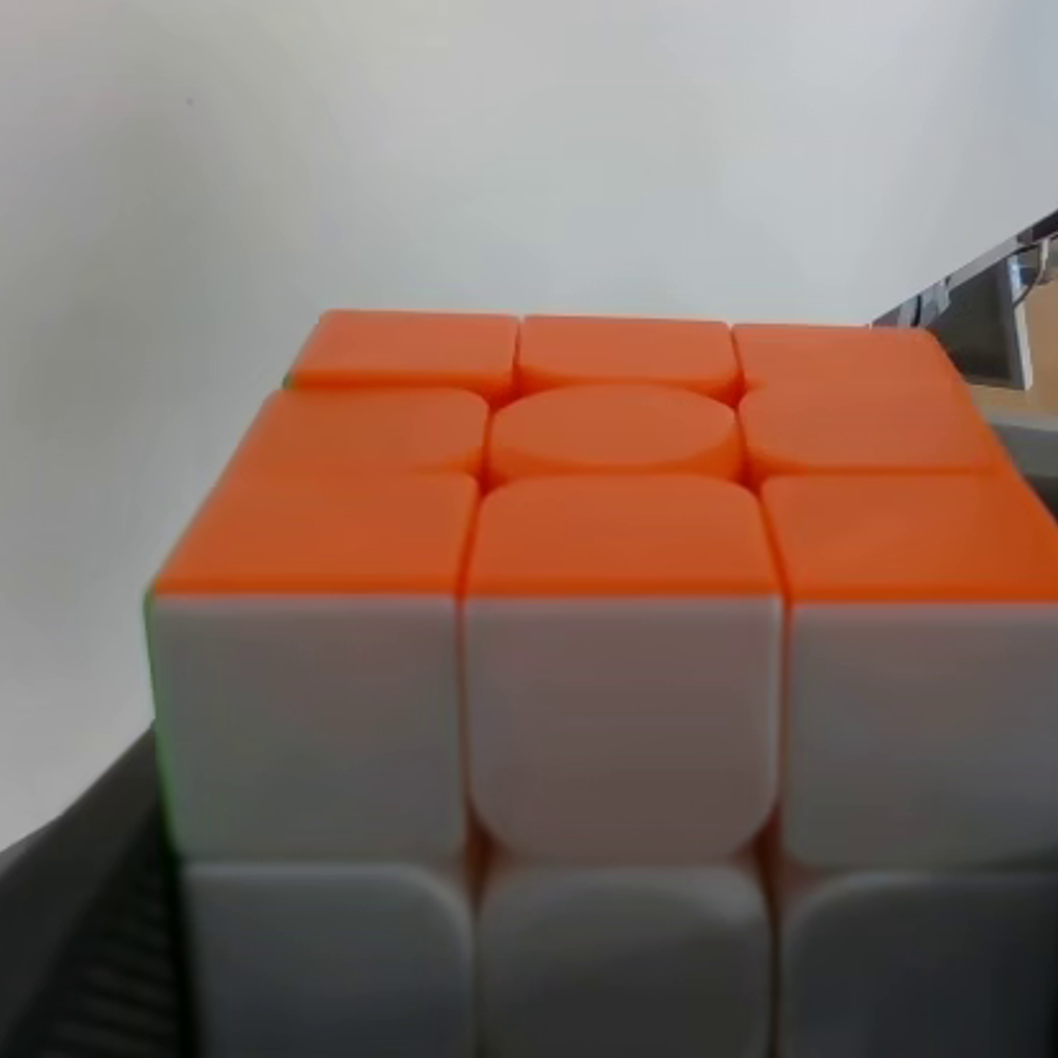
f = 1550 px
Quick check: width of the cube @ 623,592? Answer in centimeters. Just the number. 1.7
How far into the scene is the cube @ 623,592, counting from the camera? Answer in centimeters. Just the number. 8.4
